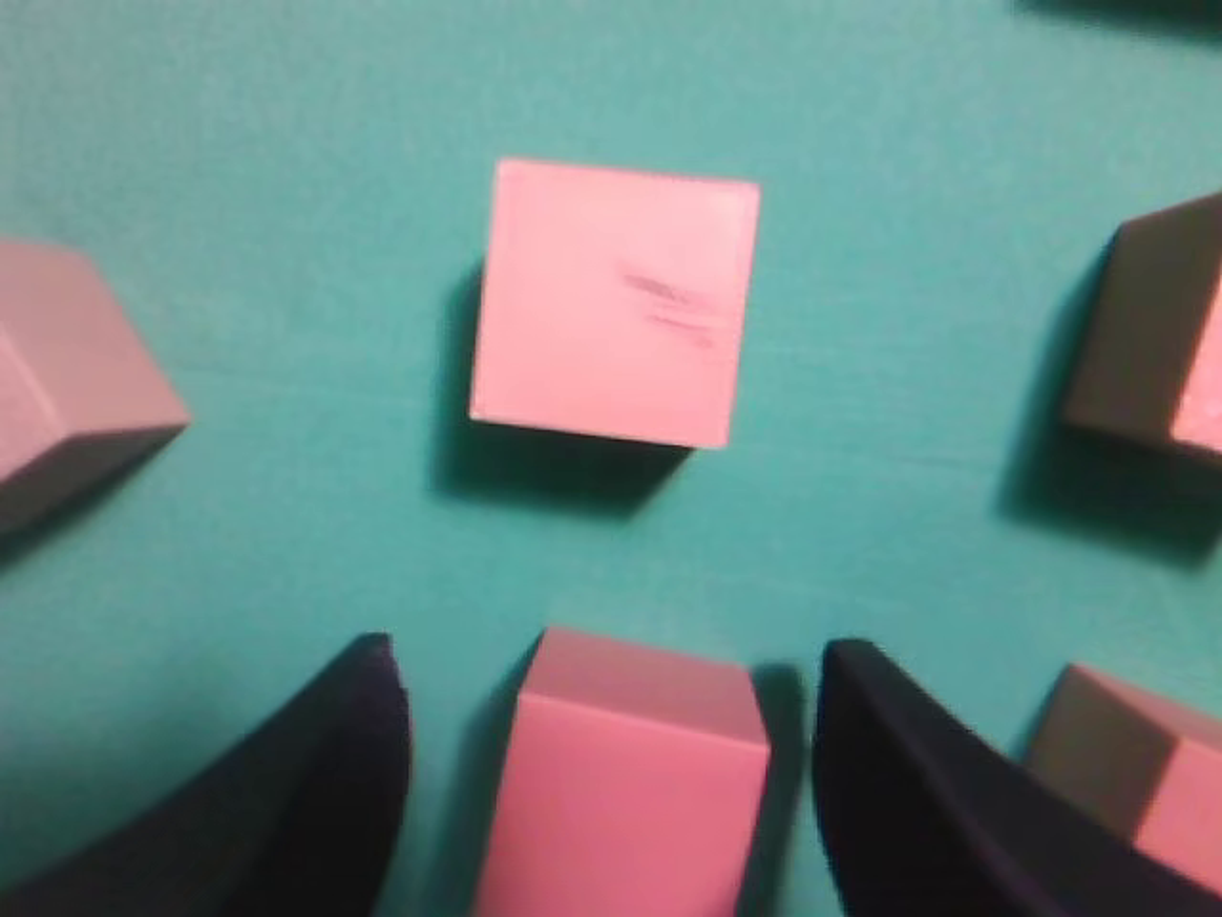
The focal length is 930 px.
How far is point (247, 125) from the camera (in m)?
0.14
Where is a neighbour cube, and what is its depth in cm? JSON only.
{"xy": [1148, 381], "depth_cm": 11.4}
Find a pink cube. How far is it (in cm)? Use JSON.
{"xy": [638, 744], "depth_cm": 11.1}
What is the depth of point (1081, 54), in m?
0.13
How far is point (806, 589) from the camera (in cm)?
13.8
